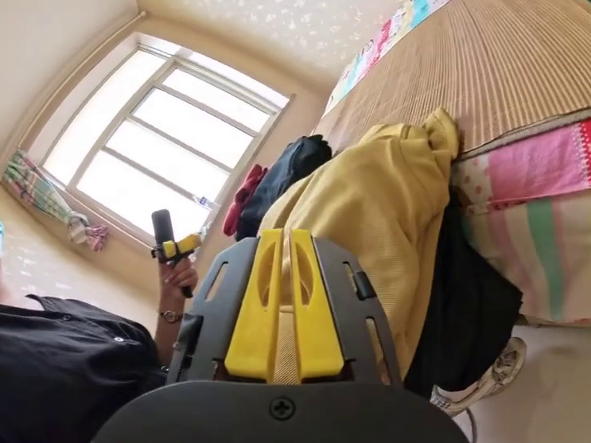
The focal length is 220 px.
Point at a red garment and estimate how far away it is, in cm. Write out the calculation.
Pixel: (250, 182)
Endpoints: (224, 234), (260, 166)
Size in the image = √((260 - 224)² + (234 - 166)²) = 77 px
True size ≈ 31.5 cm
Depth = focal length × true size / size in the image = 220 × 31.5 / 77 = 90.0 cm
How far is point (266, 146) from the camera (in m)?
1.698
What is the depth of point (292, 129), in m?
1.751
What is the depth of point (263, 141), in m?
1.693
